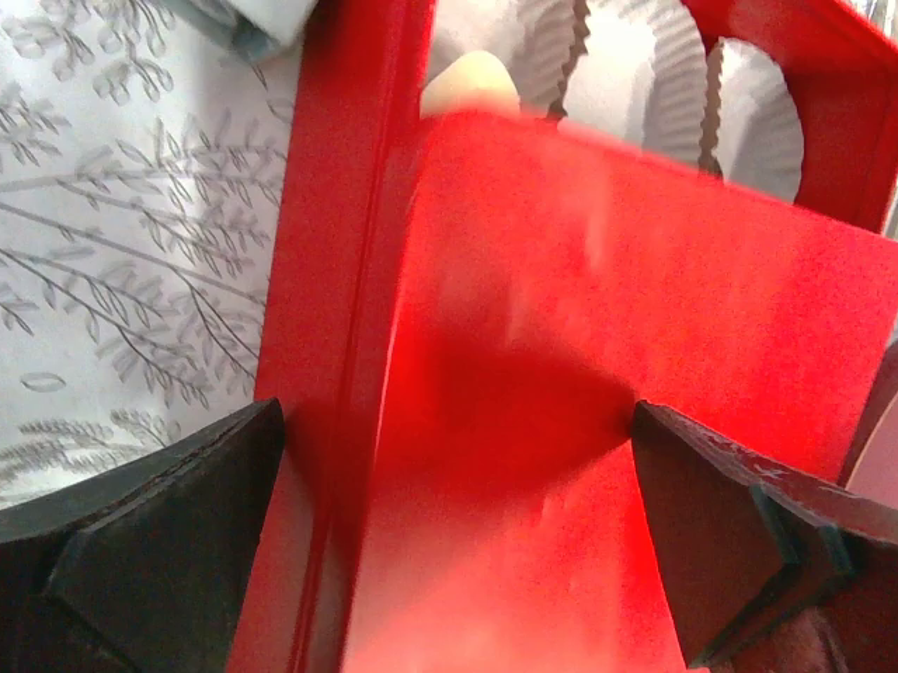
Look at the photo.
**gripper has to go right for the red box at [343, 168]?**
no

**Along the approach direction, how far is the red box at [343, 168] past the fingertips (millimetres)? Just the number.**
30

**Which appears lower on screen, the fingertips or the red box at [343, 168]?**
the fingertips

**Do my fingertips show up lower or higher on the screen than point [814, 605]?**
higher

